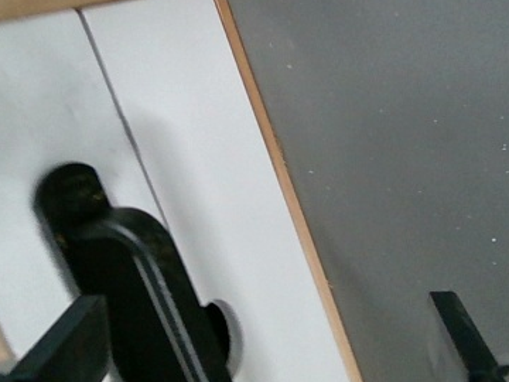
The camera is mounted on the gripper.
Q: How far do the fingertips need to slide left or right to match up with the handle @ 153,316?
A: 41 millimeters to the left
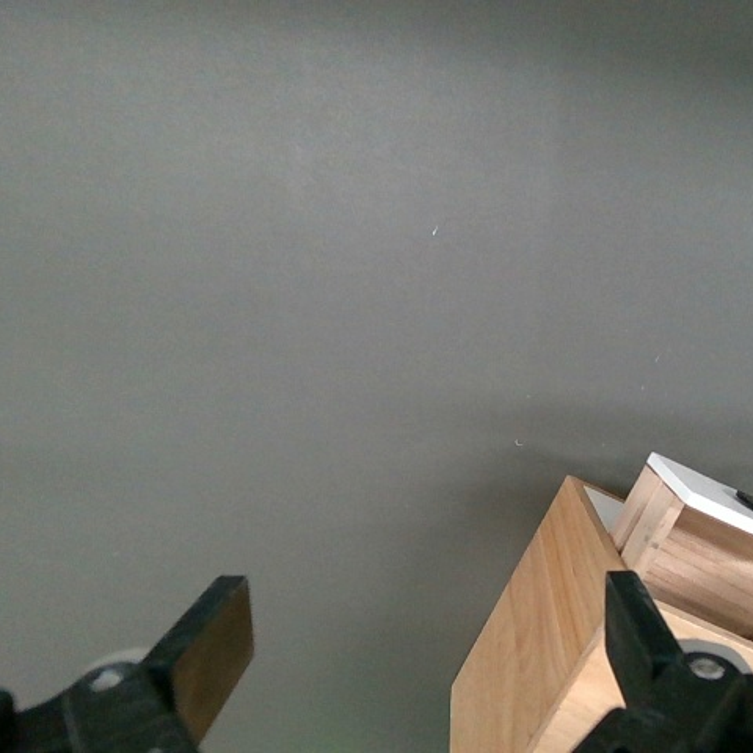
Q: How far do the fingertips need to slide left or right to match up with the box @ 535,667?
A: 59 millimeters to the right
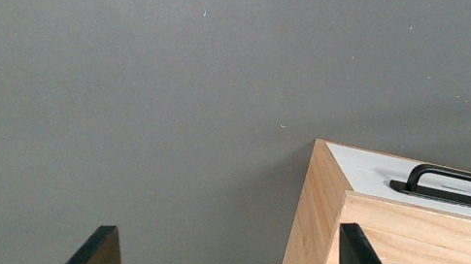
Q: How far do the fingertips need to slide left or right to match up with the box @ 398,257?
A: 161 millimeters to the right
